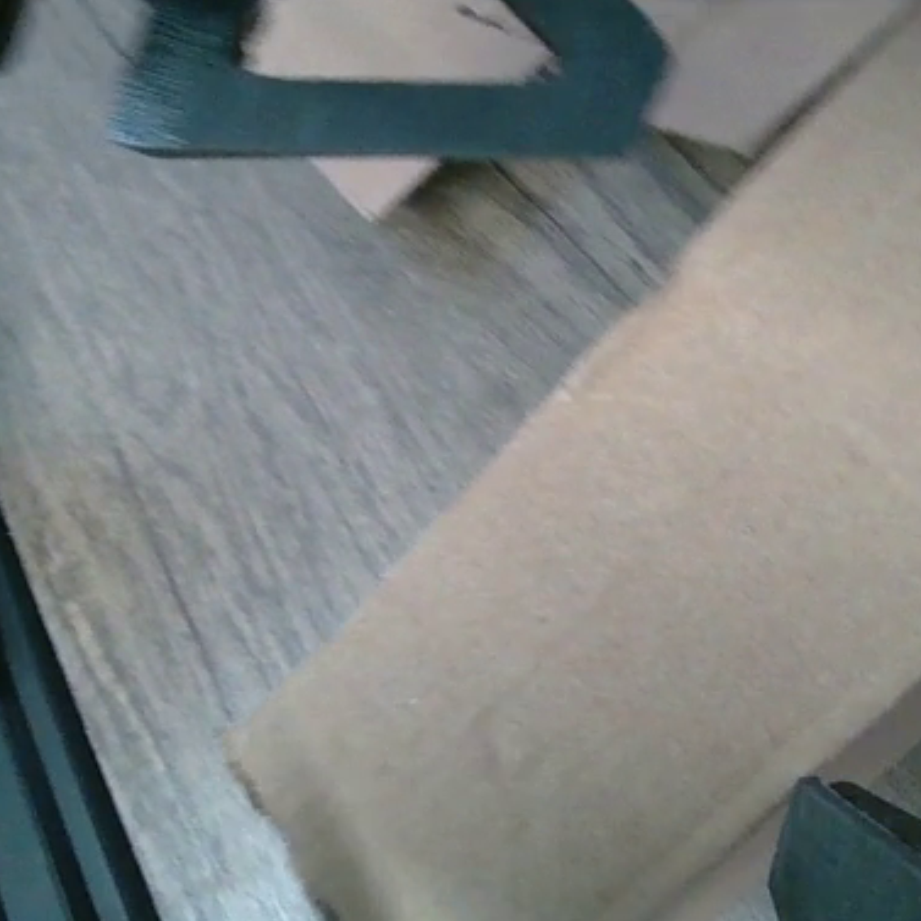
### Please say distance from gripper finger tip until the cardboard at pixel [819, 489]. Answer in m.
0.06 metres.

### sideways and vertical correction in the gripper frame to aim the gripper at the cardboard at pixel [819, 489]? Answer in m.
Right by 0.05 metres and up by 0.03 metres.

